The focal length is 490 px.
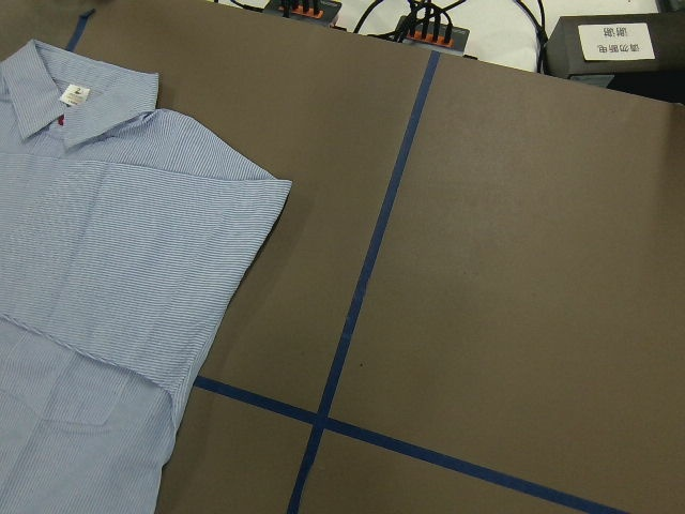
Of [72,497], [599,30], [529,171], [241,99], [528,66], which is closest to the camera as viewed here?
[72,497]

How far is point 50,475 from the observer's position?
17.04 inches

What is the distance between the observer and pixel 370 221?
0.487 m

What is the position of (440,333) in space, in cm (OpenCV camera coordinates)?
(8.9, 7.2, 45.4)

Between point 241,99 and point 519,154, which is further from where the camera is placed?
point 241,99

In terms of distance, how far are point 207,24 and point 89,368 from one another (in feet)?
1.279

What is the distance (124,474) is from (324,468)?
17.3 centimetres

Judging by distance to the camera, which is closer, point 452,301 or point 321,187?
point 452,301

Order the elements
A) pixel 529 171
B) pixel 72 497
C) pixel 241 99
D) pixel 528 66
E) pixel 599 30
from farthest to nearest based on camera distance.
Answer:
pixel 528 66 > pixel 599 30 > pixel 241 99 > pixel 529 171 > pixel 72 497

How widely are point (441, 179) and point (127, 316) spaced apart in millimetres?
330

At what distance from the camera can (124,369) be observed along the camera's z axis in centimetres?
45.5

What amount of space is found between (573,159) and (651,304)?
0.157 meters

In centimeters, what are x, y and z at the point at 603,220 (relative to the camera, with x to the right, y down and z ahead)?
(24.9, -3.4, 47.6)

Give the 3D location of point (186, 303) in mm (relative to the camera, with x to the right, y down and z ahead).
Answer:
(-147, 45, 462)

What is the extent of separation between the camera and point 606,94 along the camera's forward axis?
51.1 cm

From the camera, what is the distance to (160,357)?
1.469 ft

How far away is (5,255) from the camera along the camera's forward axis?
0.490 m

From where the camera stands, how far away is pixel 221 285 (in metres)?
0.465

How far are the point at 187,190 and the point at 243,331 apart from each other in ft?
0.516

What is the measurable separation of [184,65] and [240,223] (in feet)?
0.664

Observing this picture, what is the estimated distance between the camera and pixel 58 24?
0.571 m

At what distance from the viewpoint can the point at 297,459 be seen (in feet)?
1.408

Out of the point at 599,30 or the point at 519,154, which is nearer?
the point at 519,154
